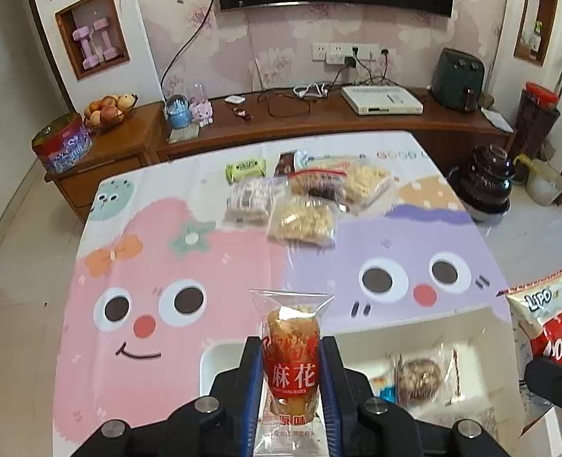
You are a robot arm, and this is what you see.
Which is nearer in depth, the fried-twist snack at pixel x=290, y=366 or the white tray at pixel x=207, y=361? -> fried-twist snack
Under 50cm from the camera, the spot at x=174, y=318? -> Yes.
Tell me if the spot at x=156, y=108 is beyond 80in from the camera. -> No.
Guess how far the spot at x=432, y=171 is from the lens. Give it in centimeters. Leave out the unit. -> 51.2
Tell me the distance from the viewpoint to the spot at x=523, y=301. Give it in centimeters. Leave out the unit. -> 10.0
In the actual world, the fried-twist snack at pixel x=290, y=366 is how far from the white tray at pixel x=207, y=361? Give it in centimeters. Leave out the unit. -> 16.5
